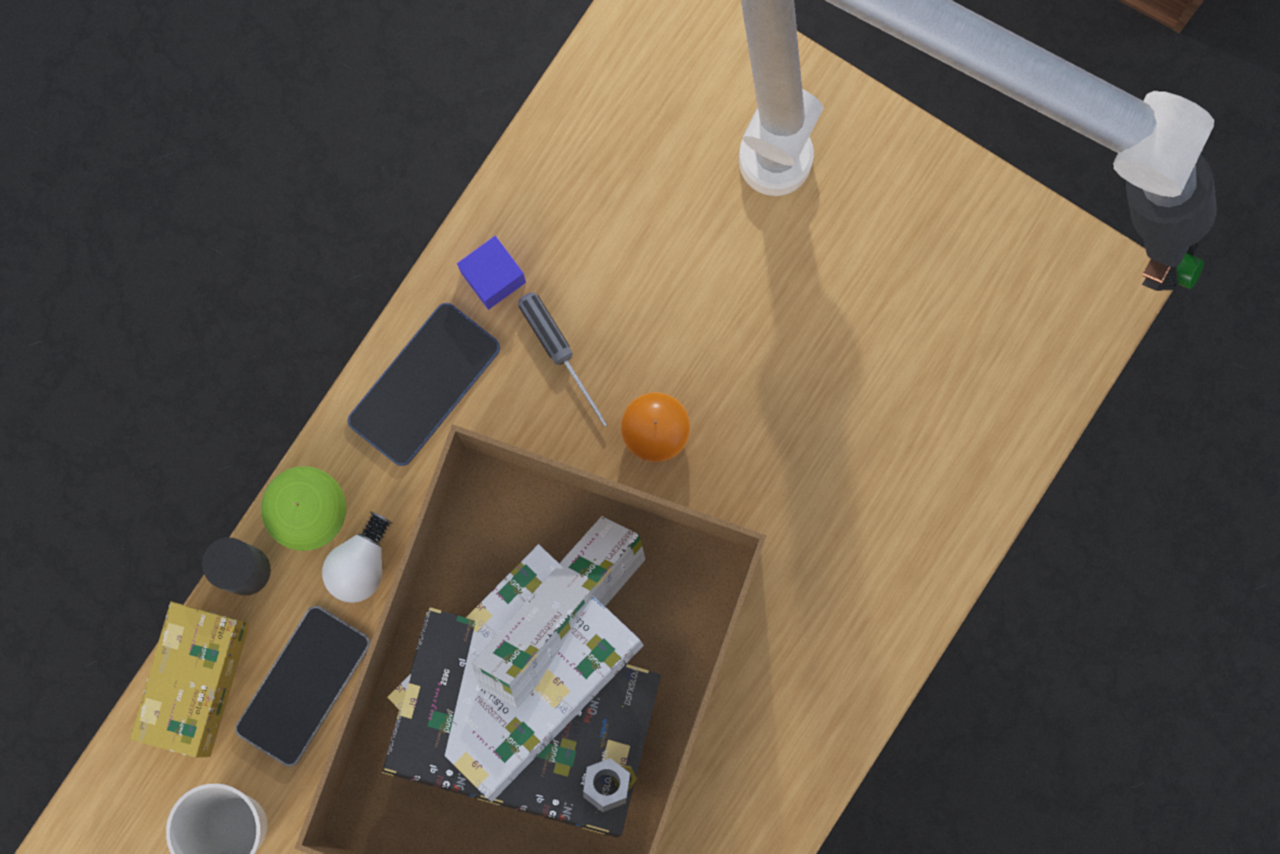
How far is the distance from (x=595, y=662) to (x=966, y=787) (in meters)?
0.86

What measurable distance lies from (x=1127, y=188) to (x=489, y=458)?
27.36 inches

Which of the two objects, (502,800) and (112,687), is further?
(112,687)

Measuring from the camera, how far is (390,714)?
212.0 centimetres

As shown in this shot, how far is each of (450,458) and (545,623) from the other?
0.581 ft

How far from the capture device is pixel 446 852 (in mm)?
2103

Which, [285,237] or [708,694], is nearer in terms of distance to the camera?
[708,694]

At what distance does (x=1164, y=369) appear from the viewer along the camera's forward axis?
2805mm

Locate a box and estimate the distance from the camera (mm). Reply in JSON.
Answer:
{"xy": [189, 681], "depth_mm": 2059}

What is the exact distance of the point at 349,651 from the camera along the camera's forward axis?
2123mm

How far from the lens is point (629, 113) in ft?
7.22

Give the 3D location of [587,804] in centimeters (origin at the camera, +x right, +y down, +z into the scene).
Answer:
(-4.7, 34.0, 204.1)

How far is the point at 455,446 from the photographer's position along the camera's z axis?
81.73 inches

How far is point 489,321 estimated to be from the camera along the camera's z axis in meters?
2.17

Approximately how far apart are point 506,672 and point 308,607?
0.24 metres

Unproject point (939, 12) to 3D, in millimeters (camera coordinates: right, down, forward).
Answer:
(215, -297, 1625)

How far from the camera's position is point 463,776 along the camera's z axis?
6.640 ft

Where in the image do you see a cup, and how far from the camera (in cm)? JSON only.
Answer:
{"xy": [216, 822], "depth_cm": 210.7}
